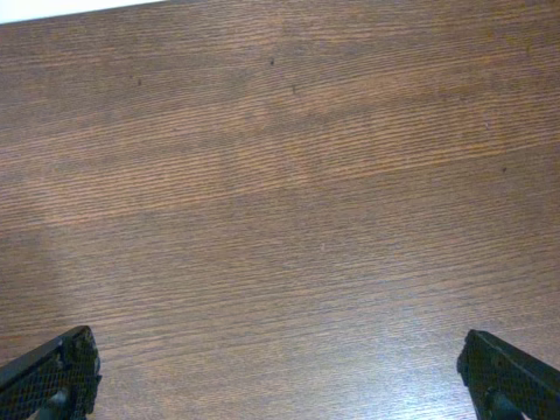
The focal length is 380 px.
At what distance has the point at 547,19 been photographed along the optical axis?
10.95 inches

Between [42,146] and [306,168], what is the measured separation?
7.42 inches

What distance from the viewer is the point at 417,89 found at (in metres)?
0.27

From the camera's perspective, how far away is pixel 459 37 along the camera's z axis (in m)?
0.28

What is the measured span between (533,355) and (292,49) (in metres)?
0.28

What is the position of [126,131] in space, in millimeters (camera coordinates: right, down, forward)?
(-109, -56, 269)

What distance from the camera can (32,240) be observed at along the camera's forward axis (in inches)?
10.38

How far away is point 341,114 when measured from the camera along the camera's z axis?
272 millimetres

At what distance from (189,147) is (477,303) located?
0.23 m

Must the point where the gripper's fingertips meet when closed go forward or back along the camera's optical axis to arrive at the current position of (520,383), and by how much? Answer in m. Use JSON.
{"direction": "back", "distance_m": 0.022}

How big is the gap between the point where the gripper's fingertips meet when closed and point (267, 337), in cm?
17.7

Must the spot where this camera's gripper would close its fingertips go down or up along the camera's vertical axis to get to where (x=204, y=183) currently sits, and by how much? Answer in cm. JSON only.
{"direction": "up", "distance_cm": 5.3}

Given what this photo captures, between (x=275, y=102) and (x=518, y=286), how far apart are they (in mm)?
217

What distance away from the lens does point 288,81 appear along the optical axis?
27.2cm

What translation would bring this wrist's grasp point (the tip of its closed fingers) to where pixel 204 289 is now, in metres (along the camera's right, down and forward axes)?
(-0.052, 0.021, 0.169)

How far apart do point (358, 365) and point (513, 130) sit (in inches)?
7.99

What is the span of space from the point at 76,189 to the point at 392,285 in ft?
0.77

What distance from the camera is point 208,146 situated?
0.883 ft

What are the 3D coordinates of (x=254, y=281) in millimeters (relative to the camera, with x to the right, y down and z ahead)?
(-18, 50, 265)

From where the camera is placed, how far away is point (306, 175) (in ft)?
0.88

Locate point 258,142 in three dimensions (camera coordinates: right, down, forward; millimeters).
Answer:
(-15, -48, 270)

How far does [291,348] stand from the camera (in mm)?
263
